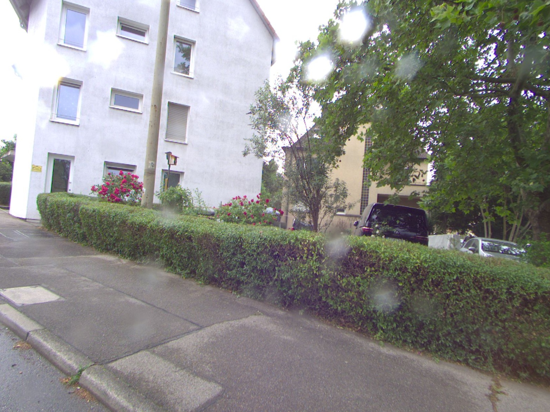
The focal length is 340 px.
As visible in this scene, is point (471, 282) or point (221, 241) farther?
point (221, 241)

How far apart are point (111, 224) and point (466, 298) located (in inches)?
268

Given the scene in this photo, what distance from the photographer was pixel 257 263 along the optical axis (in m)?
4.94

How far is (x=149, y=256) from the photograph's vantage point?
264 inches

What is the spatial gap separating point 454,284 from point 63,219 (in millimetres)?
9240

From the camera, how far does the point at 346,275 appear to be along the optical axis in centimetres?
413

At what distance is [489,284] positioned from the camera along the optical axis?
3295mm

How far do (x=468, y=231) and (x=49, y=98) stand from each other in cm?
2448

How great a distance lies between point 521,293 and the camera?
3123 mm

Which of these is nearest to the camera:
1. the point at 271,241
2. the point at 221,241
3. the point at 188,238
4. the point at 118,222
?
the point at 271,241

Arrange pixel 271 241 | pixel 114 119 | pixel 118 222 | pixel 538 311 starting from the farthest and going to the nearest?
pixel 114 119 → pixel 118 222 → pixel 271 241 → pixel 538 311

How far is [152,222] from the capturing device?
6.51m

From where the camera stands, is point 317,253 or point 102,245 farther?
point 102,245

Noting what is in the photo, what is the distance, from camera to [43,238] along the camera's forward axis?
872 cm

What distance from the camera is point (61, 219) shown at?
30.3ft

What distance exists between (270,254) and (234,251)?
2.12 feet

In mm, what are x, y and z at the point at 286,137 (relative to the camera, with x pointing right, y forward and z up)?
(223, 6439, 1249)

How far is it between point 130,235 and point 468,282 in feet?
19.5

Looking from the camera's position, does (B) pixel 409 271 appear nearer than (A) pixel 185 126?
Yes

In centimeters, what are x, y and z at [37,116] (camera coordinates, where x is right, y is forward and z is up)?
(-849, 1216, 306)

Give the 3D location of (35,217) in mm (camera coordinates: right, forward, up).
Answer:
(-8576, 12053, -394)

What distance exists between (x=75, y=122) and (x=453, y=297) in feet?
45.4

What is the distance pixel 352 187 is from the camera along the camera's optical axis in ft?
86.9
